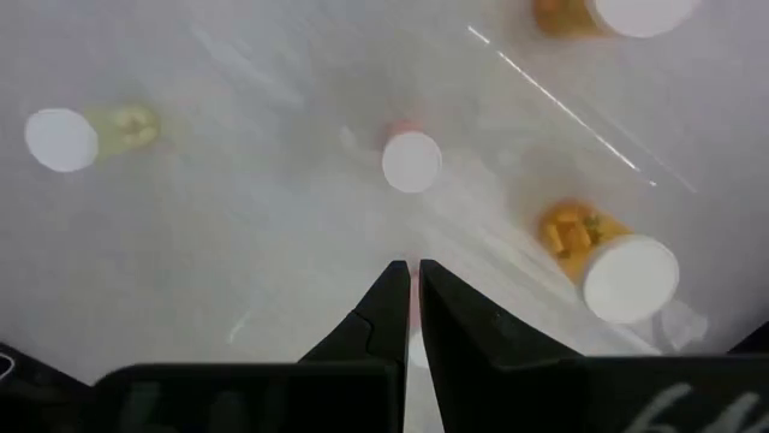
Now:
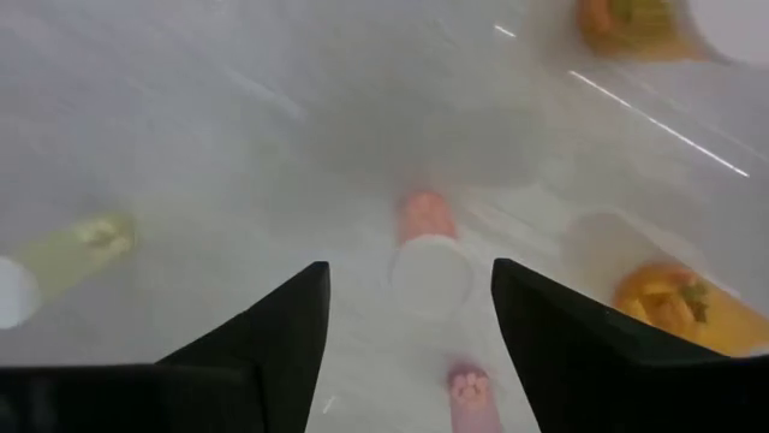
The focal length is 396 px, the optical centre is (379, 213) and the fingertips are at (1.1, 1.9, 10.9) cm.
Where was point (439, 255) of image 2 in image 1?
[418, 143]
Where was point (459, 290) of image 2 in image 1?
[429, 174]
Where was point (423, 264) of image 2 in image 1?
[407, 148]
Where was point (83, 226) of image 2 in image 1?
[119, 112]
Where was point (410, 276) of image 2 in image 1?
[397, 156]
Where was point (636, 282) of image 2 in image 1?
[553, 212]
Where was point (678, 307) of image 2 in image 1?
[581, 232]
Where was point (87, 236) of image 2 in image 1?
[121, 121]
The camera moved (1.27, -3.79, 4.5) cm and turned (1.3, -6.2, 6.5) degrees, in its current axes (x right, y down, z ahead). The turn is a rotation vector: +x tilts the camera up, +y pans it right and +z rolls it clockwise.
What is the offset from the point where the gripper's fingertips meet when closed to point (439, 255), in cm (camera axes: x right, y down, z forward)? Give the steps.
Same point in image 1: (418, 143)
Lens distortion: small
Without the rotation = (418, 143) rotated by (-1.3, 6.2, -6.5) degrees = (454, 145)
Parallax in y = 145 − 255 = -110 px
Pixels from centre = 145 − 213 = -68 px
Depth = (focal length × move down − pixels from centre × move ahead) / parallax = (396 × (-3.79) − (-68) × 4.5) / (-110) = (-1500.84 − (-306)) / (-110) = -1194.84 / (-110) = 10.9 cm
Right of the camera = (x − centre x) × depth / focal length = (439 − 379) × 10.9 / 396 = 1.7 cm
Down from the camera = (y − centre y) × depth / focal length = (255 − 213) × 10.9 / 396 = 1.2 cm
Offset = (right, down, depth) − fingertips = (1.7, 1.2, 10.9) − (1.1, 1.9, 10.9) = (0.6, -0.7, 0.0) cm
Between the fingers? yes
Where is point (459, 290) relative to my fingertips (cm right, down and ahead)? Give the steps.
Same point in image 1: (429, 174)
Lens distortion: small
Without the rotation = (429, 174) rotated by (-1.3, 6.2, -6.5) degrees = (469, 174)
Parallax in y = 174 − 290 = -116 px
Pixels from centre = 174 − 213 = -39 px
Depth = (focal length × move down − pixels from centre × move ahead) / parallax = (396 × (-3.79) − (-39) × 4.5) / (-116) = (-1500.84 − (-175.5)) / (-116) = -1325.34 / (-116) = 11.4 cm
Right of the camera = (x − centre x) × depth / focal length = (459 − 379) × 11.4 / 396 = 2.3 cm
Down from the camera = (y − centre y) × depth / focal length = (290 − 213) × 11.4 / 396 = 2.2 cm
Offset = (right, down, depth) − fingertips = (2.3, 2.2, 11.4) − (1.1, 1.9, 10.9) = (1.2, 0.3, 0.5) cm
Between the fingers? yes
